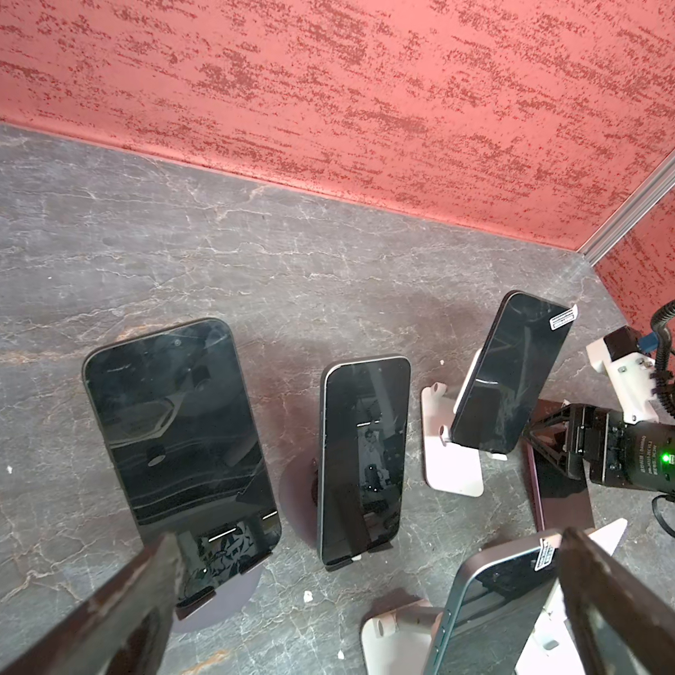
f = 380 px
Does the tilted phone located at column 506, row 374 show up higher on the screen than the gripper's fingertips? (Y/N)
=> Y.
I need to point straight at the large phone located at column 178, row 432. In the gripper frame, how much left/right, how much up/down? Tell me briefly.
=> Move 10.2cm left and 4.7cm down.
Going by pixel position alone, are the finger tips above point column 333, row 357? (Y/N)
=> N.
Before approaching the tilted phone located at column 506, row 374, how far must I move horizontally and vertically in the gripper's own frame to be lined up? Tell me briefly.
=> The gripper should go 12.5cm right and 10.0cm down.
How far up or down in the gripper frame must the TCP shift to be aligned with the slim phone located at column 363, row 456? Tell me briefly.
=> It's 10.9cm down in the gripper's frame.
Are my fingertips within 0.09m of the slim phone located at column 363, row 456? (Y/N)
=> N.
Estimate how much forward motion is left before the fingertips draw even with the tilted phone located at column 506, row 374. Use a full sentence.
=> The fingertips would draw level with the tilted phone located at column 506, row 374 after a forward move of 23.2cm.
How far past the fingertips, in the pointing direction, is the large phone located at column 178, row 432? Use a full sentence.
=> Only counting the approach direction, the large phone located at column 178, row 432 is forward of the fingertip plane by 9.7cm.
